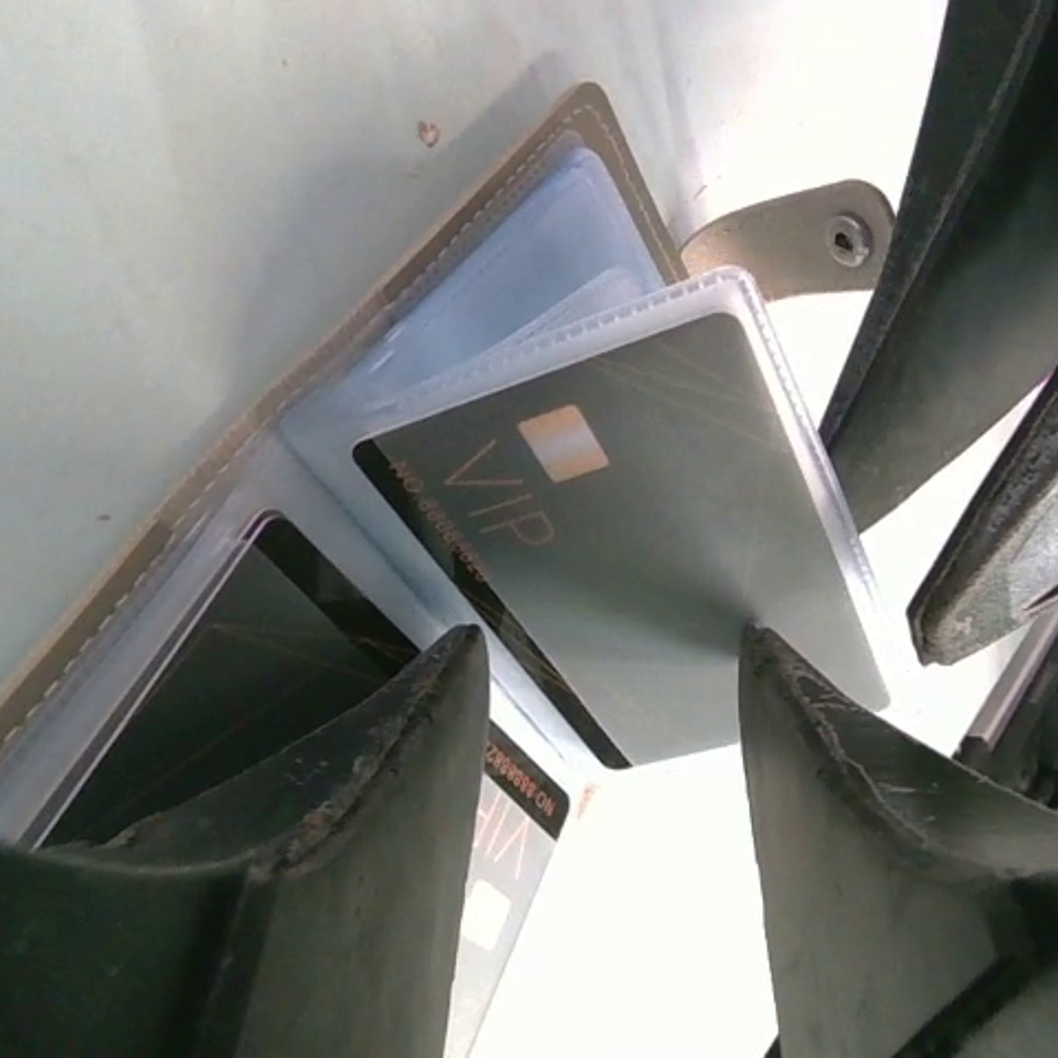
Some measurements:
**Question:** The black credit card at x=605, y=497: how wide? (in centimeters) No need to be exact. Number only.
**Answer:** 5

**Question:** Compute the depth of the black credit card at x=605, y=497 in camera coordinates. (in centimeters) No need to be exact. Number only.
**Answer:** 13

